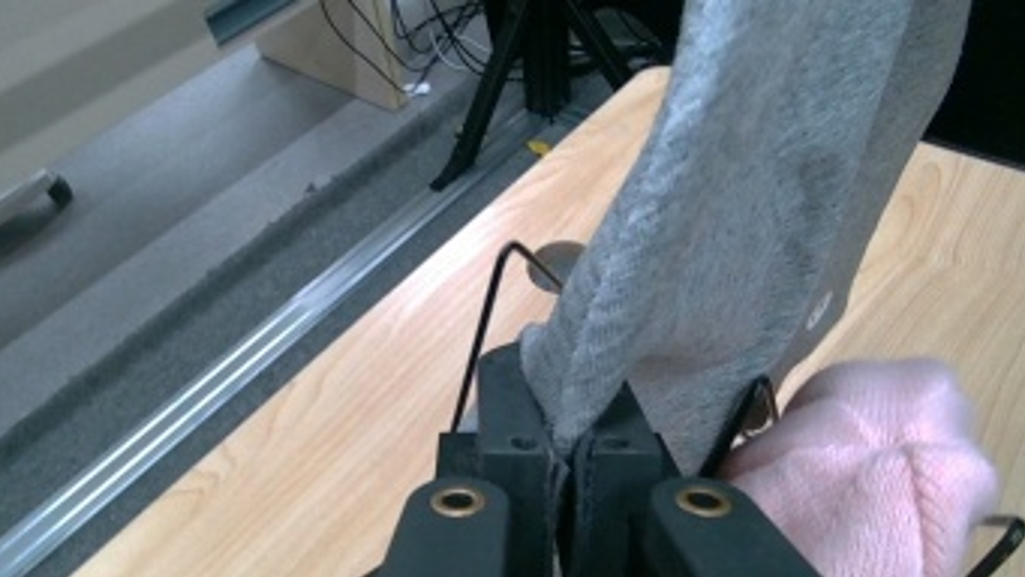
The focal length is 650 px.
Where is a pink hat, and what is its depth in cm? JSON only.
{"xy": [876, 467], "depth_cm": 14.3}
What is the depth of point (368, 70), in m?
1.582
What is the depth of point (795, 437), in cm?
16.5
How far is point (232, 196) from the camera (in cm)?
149.0
